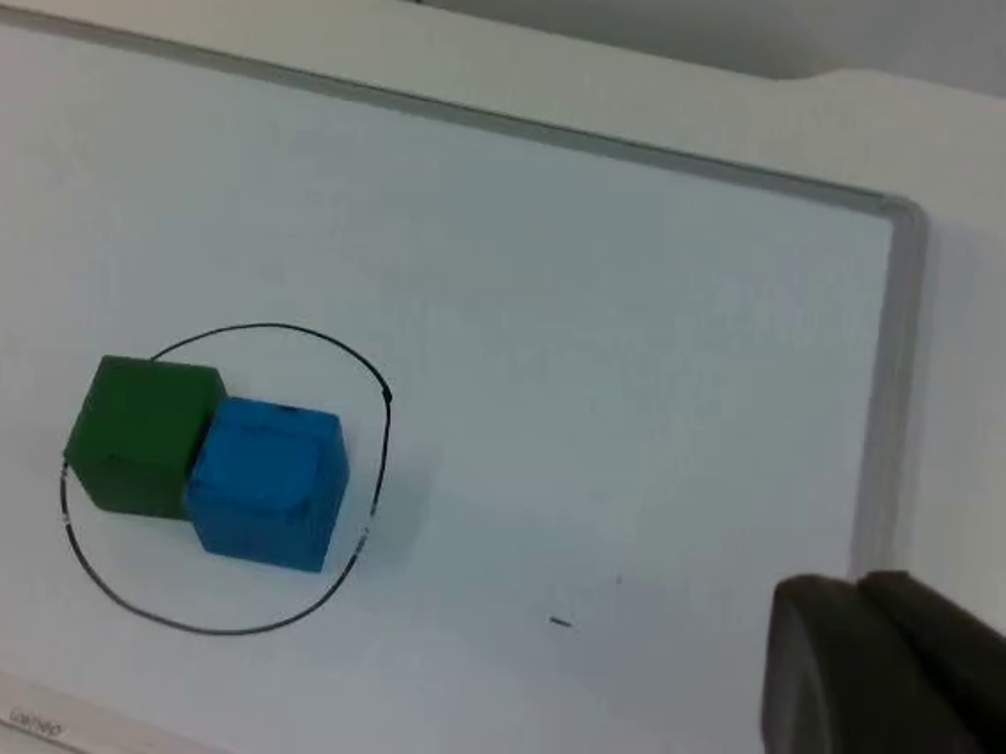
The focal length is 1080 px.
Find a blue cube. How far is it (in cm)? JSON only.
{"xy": [267, 483], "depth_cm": 41.2}
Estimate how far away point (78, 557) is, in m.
0.453
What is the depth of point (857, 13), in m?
0.625
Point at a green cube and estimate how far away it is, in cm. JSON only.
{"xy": [141, 426], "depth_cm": 43.0}
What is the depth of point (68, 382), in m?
0.508
